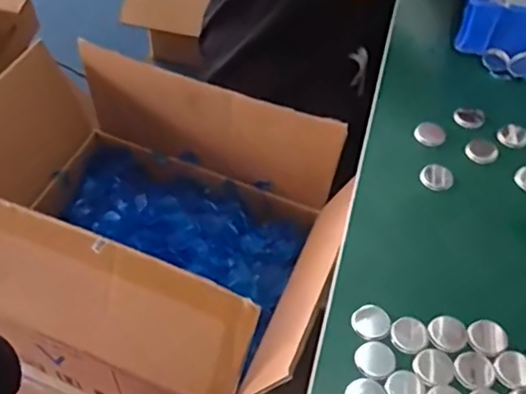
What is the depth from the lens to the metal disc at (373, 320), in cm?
46.7
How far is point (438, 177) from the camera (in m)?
0.555
